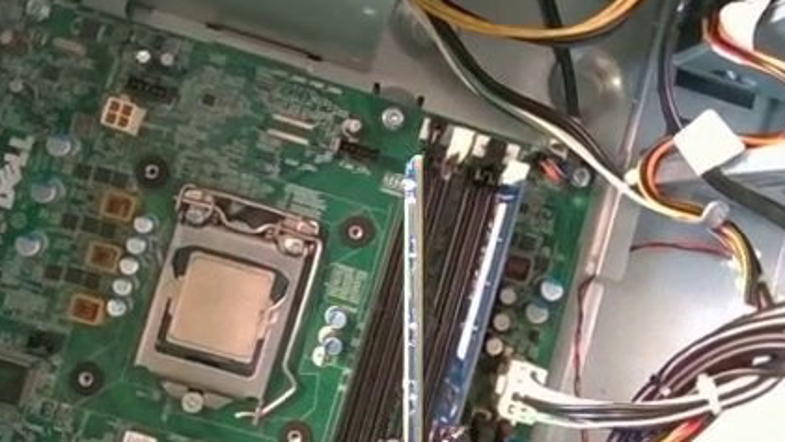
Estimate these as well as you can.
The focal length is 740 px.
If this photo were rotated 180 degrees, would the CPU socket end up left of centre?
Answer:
No
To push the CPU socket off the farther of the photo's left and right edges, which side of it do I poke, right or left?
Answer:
Left
